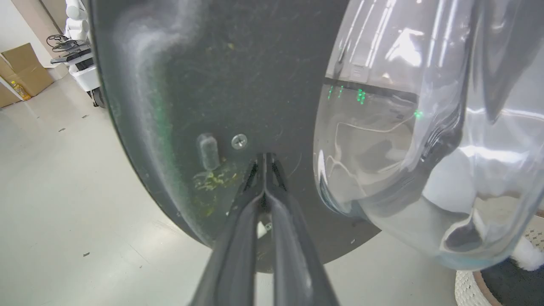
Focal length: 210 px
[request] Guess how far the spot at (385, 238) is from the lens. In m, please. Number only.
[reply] 0.537
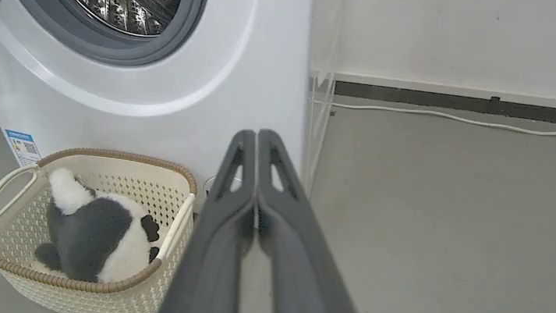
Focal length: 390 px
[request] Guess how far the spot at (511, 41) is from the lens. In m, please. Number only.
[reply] 0.891
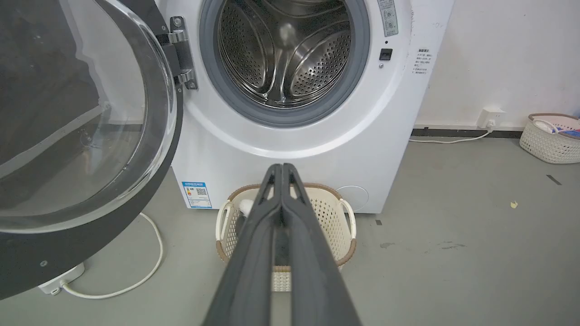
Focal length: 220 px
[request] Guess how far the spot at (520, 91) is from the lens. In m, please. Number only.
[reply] 0.964
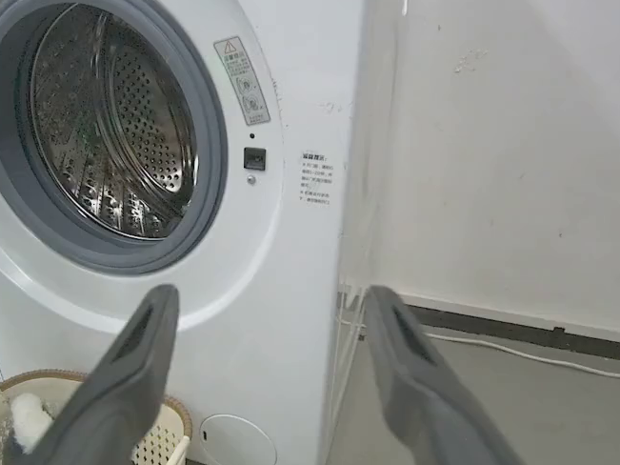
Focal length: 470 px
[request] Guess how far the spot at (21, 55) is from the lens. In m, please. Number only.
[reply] 0.551
